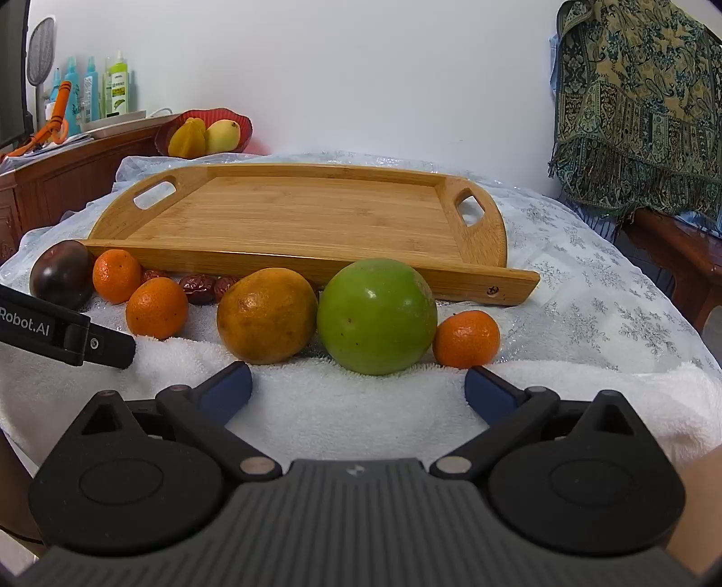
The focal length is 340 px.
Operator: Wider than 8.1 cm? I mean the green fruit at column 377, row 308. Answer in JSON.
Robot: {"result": false}
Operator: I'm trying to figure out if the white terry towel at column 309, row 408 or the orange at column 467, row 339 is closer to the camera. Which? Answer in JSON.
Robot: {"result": "white terry towel"}
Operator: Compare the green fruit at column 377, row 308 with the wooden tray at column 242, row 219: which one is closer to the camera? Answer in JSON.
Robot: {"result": "green fruit"}
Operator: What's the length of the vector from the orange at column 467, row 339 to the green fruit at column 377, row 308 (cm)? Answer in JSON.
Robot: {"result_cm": 4.8}
